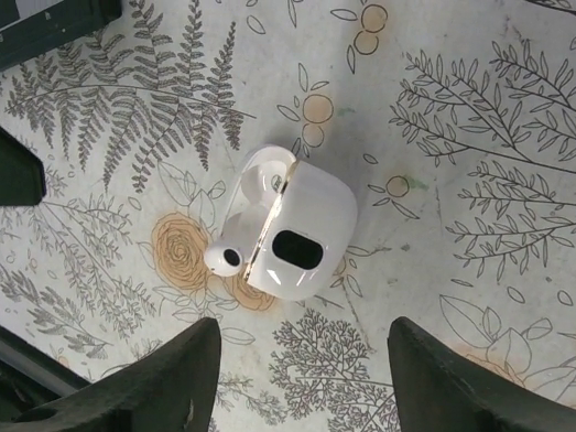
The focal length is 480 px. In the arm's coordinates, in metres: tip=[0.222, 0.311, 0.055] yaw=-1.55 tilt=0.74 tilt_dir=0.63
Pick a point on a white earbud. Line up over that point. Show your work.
White earbud: at (221, 254)
Spot straight below the gripper: (364, 282)
Gap right in the picture ≈ -0.044 m
Gap up in the picture ≈ 0.014 m
Picture right, in the arm's axes = (cos(yaw), sin(yaw)) = (cos(-1.55), sin(-1.55)) = (0.021, -1.000)
Picture up, in the arm's axes = (-sin(yaw), cos(yaw)) = (1.000, 0.021)
Move = gap right · picture right + gap up · picture up = -0.044 · (0.021, -1.000) + 0.014 · (1.000, 0.021) = (0.013, 0.044) m
New position = tip + move = (0.222, 0.311) + (0.013, 0.044) = (0.235, 0.355) m
Distance to move = √(0.013² + 0.044²) = 0.046 m
Lined up before the move (within 0.02 m)? 0.046 ≥ 0.02, so no
